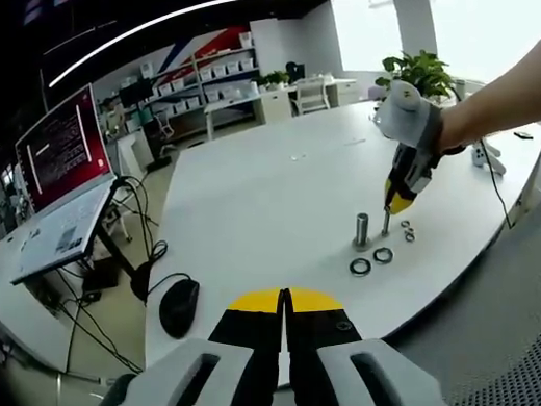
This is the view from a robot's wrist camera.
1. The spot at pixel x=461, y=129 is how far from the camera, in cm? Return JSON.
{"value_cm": 18.8}
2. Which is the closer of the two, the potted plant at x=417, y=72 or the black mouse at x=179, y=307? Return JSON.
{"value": "black mouse"}
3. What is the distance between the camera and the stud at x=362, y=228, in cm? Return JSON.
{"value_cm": 33.5}
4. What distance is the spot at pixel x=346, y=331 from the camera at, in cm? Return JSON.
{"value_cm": 6.5}
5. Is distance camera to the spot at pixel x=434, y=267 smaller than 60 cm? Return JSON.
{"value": true}
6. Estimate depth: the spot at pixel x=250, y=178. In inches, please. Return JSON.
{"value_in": 26.6}
